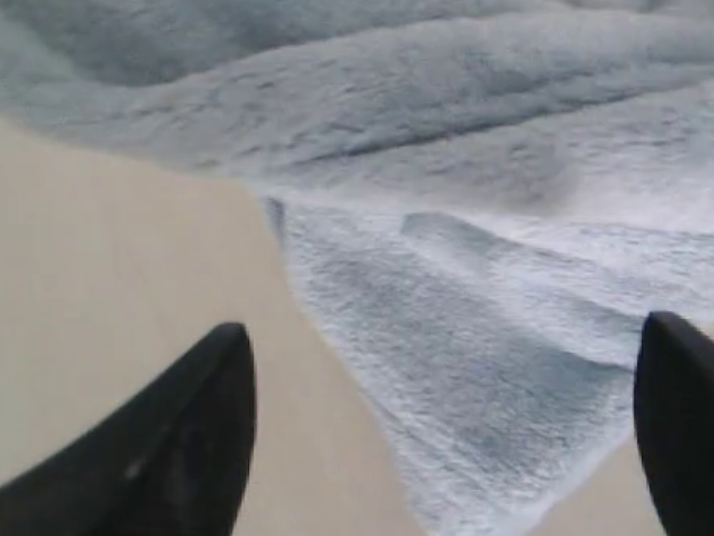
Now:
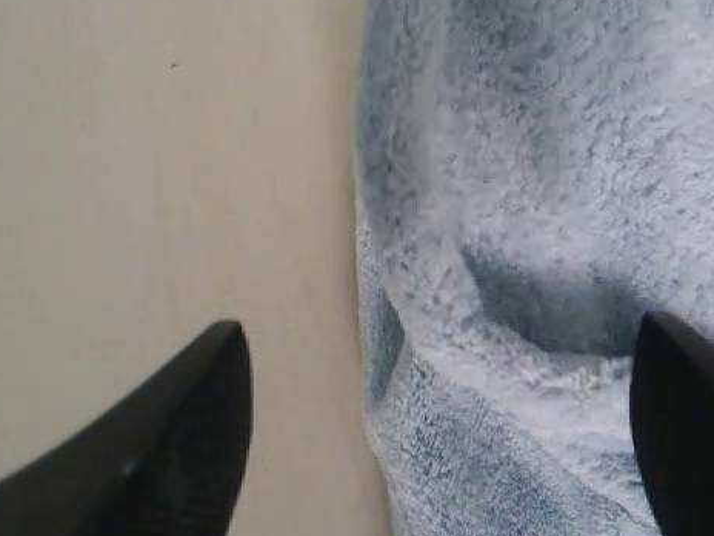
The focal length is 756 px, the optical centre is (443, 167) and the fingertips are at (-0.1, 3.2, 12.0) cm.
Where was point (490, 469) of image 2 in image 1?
[407, 290]
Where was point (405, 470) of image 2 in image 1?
[317, 318]
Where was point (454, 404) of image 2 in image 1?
[349, 249]
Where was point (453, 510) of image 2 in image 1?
[361, 333]
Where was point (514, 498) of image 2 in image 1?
[440, 306]
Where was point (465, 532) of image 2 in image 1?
[378, 346]
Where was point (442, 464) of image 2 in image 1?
[339, 299]
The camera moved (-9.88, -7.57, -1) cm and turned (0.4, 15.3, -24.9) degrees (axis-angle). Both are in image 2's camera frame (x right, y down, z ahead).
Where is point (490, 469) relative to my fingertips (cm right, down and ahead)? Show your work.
In image 1: (407, 290)
Lens distortion: small
Corrected for the turn = (407, 290) rotated by (-0.4, -15.3, 24.9) degrees = (149, 229)
Parallax in x = 149 - 490 = -341 px
Pixels from centre = 149 - 443 = -294 px
Depth = (focal length · move right - pixels from centre · move ahead) / parallax = (756 · (-9.88) - (-294) · (-1)) / (-341) = (-7469.28 - 294) / (-341) = -7763.28 / (-341) = 22.8 cm
Right of the camera = (x - centre x) · depth / focal length = (490 - 443) · 22.8 / 756 = 1.4 cm
Down from the camera = (y - centre y) · depth / focal length = (469 - 167) · 22.8 / 756 = 9.1 cm
Offset = (right, down, depth) - fingertips = (1.4, 9.1, 22.8) - (-0.1, 3.2, 12.0) = (1.5, 5.9, 10.8) cm
Between the fingers? no
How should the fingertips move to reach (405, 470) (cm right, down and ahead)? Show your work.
In image 1: (317, 318)
Lens distortion: small
Corrected for the turn = (317, 318) rotated by (-0.4, -15.3, 24.9) degrees = (40, 218)
Parallax in x = 40 - 405 = -365 px
Pixels from centre = 40 - 443 = -403 px
Depth = (focal length · move right - pixels from centre · move ahead) / parallax = (756 · (-9.88) - (-403) · (-1)) / (-365) = (-7469.28 - 403) / (-365) = -7872.28 / (-365) = 21.6 cm
Right of the camera = (x - centre x) · depth / focal length = (405 - 443) · 21.6 / 756 = -1.1 cm
Down from the camera = (y - centre y) · depth / focal length = (470 - 167) · 21.6 / 756 = 8.7 cm
Offset = (right, down, depth) - fingertips = (-1.1, 8.7, 21.6) - (-0.1, 3.2, 12.0) = (-1.0, 5.5, 9.6) cm
Between the fingers? no
